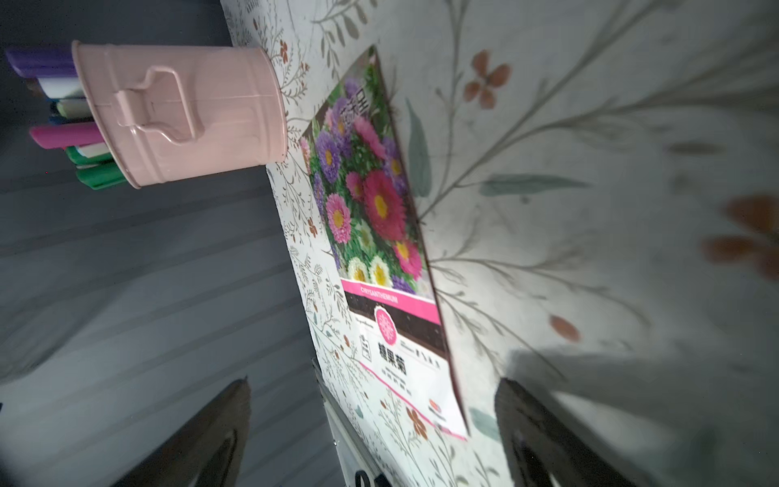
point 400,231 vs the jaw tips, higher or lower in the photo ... higher
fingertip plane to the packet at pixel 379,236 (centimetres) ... 7
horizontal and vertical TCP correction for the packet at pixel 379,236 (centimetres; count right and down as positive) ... +0, -2
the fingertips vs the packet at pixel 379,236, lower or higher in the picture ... lower
